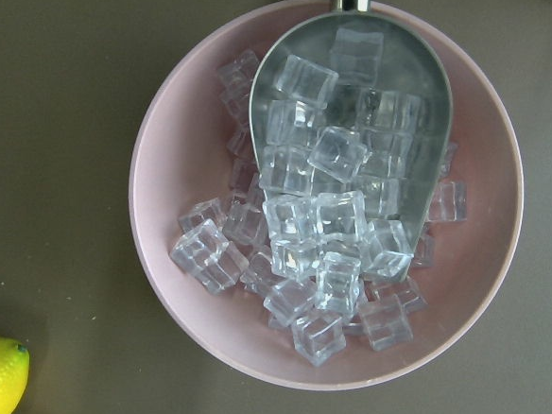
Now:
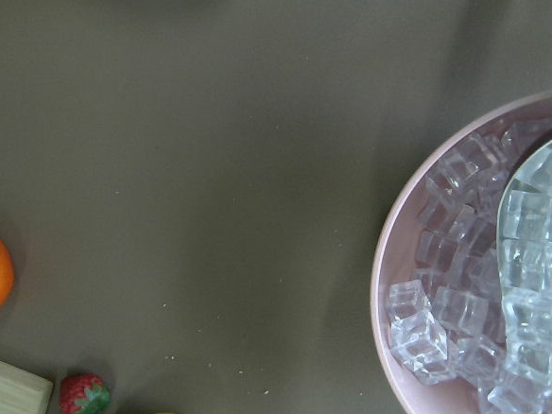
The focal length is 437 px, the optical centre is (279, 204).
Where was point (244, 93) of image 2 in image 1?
[75, 22]
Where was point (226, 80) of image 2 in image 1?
[58, 10]
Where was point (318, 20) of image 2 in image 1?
out of view
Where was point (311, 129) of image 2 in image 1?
[139, 60]
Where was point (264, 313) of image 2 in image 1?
[92, 240]
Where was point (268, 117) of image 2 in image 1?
[99, 47]
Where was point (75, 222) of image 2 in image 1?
out of view
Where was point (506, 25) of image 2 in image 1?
out of view
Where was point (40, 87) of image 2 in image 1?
out of view
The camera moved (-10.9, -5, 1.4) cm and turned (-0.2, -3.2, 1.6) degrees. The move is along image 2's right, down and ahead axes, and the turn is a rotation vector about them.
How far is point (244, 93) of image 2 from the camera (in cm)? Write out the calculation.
Same point in image 1: (75, 22)
Lens distortion: small
Corrected for the turn = (75, 22) rotated by (0.2, 3.2, -1.6) degrees = (99, 30)
Disparity in x = 99 - 244 = -145 px
Pixels from centre = 99 - 279 = -180 px
Depth = (focal length × move right - pixels from centre × move ahead) / disparity = (437 × (-10.9) - (-180) × 1.4) / (-145) = (-4763.3 - (-252)) / (-145) = -4511.3 / (-145) = 31.1 cm
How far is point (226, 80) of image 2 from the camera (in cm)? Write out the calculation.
Same point in image 1: (58, 10)
Lens distortion: small
Corrected for the turn = (58, 10) rotated by (0.2, 3.2, -1.6) degrees = (82, 19)
Disparity in x = 82 - 226 = -144 px
Pixels from centre = 82 - 279 = -197 px
Depth = (focal length × move right - pixels from centre × move ahead) / disparity = (437 × (-10.9) - (-197) × 1.4) / (-144) = (-4763.3 - (-275.8)) / (-144) = -4487.5 / (-144) = 31.2 cm
